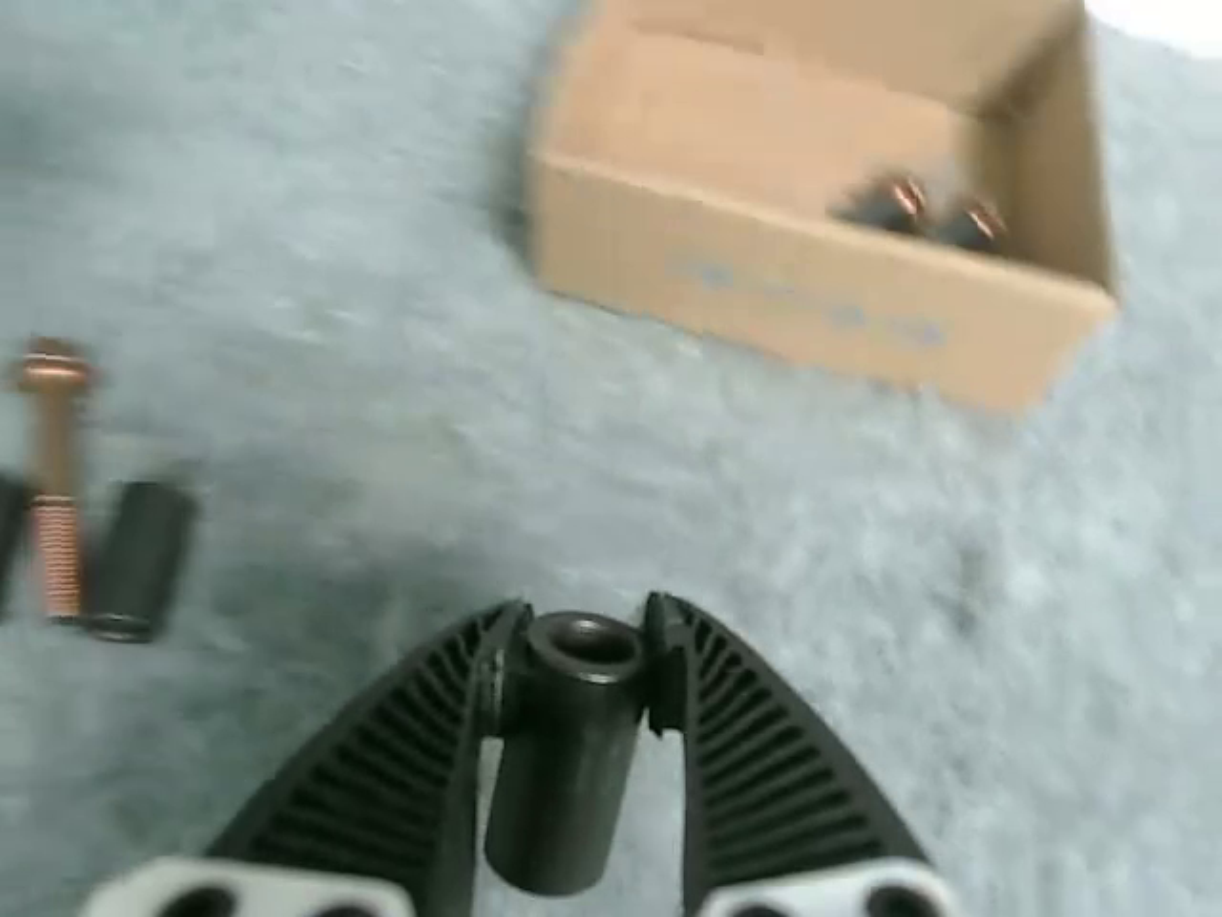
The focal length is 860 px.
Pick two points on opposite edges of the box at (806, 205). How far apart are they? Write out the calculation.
Actual size ≈ 15.9 cm
Edge pixels: (531, 205), (1104, 205)
Apparent size = 1104 - 531 = 573 px
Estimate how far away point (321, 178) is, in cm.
27.4
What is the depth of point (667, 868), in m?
0.183
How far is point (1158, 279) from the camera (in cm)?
29.5
